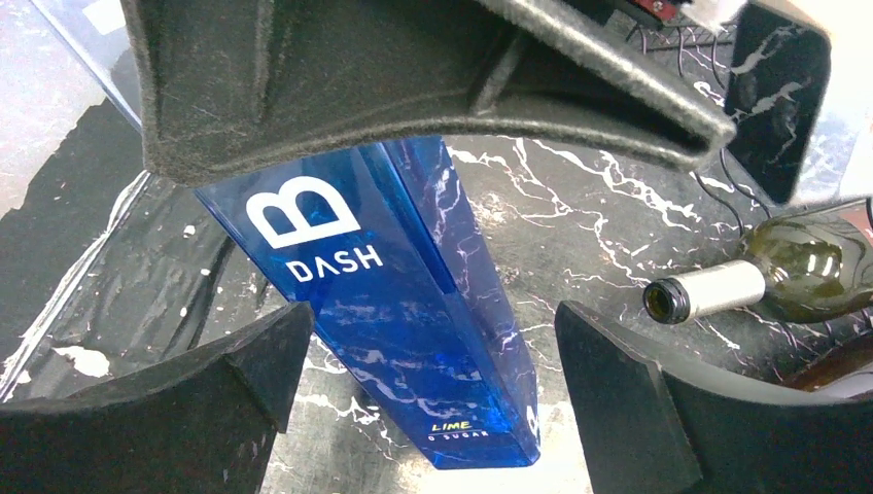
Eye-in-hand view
Query: If the gripper picked up the blue bottle located at column 350, row 221, would it bring it closer to the camera or farther from the camera to place it at the dark green wine bottle located at column 798, row 272?
Result: farther
Query: which way does the dark green wine bottle located at column 798, row 272 need to move to get to the blue bottle located at column 350, row 221? left or right?
Result: left
